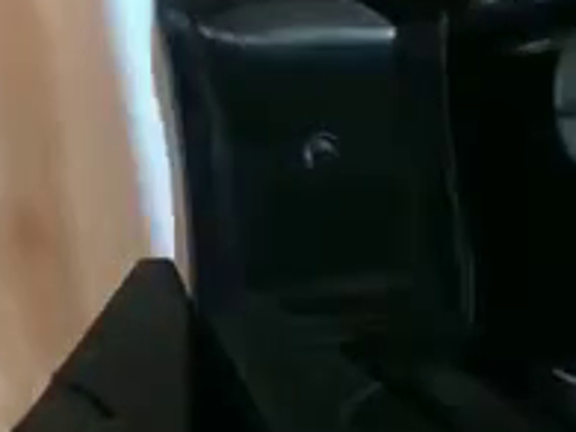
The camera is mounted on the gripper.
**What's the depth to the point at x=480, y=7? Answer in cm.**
Estimated at 15.2 cm.

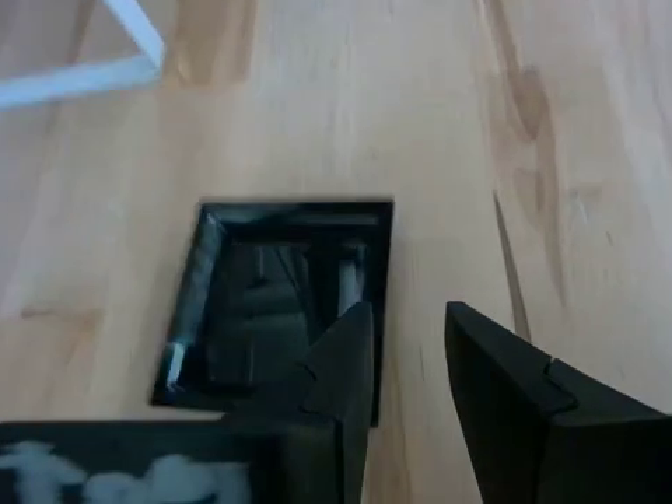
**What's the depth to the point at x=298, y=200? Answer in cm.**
Estimated at 15.6 cm.

